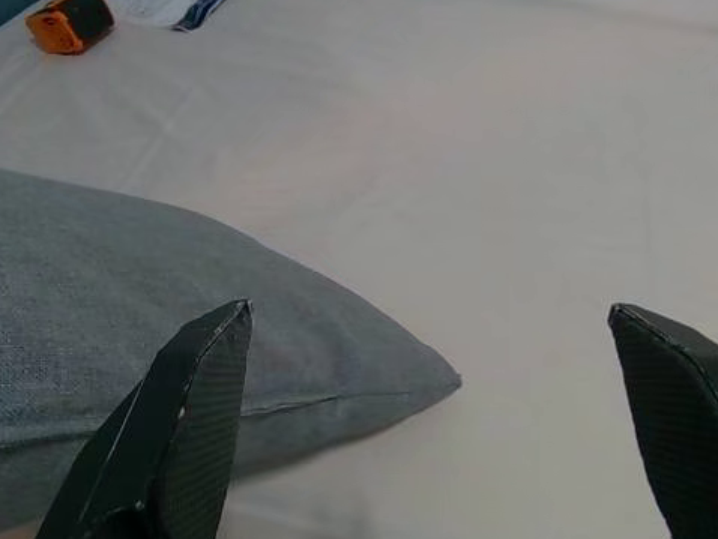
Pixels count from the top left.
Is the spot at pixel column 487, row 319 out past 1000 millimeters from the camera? no
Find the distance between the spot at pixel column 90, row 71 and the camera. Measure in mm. ~823 millimeters
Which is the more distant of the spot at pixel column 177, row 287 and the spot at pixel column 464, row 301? the spot at pixel column 464, row 301
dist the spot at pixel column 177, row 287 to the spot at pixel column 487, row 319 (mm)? ~301 millimeters
